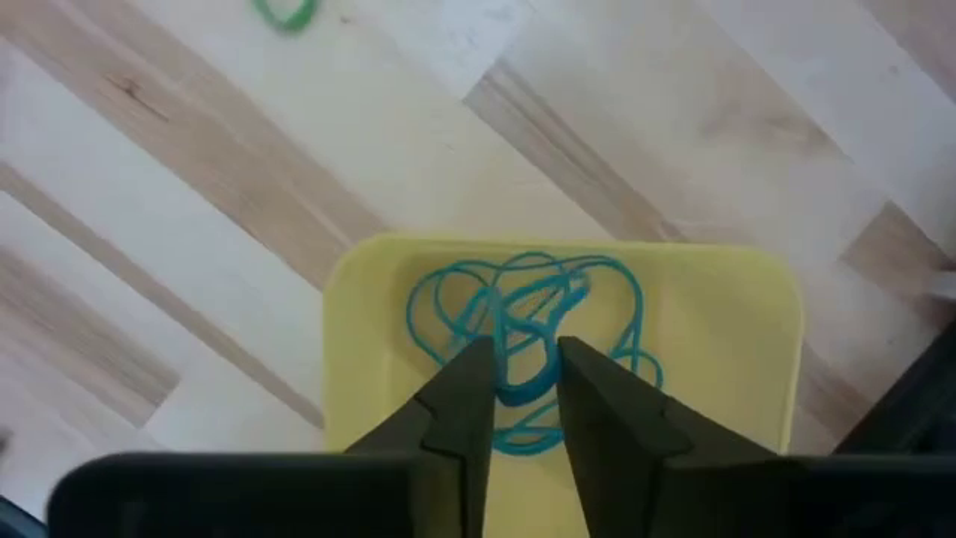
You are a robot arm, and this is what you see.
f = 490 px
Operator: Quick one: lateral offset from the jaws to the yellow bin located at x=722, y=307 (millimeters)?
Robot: 89 mm right
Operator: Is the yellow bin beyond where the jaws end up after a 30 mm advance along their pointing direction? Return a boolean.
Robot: True
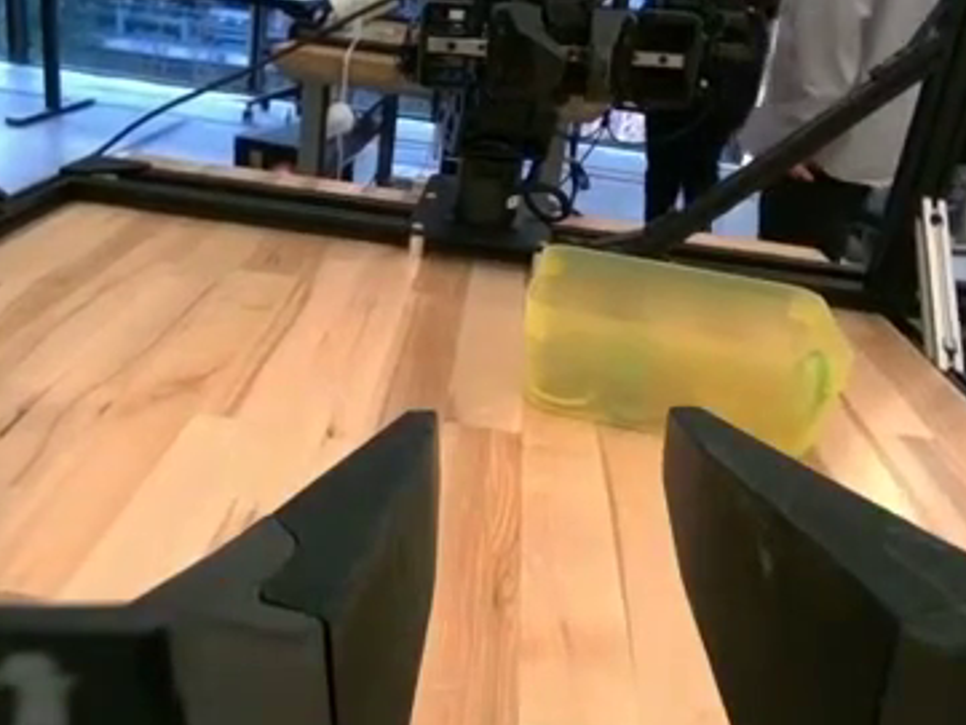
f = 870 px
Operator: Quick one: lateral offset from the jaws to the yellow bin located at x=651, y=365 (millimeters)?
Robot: 85 mm right
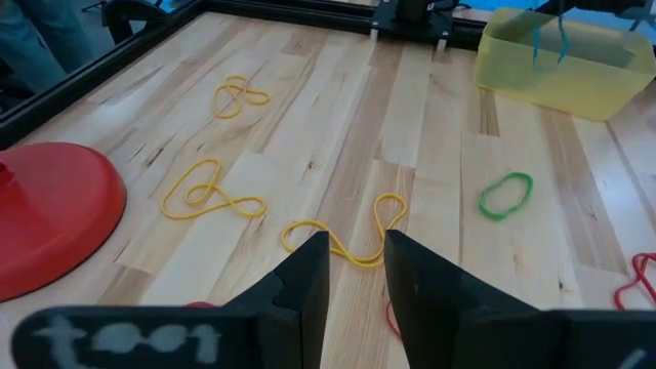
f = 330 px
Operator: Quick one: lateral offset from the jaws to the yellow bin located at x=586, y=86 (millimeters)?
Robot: 291 mm right
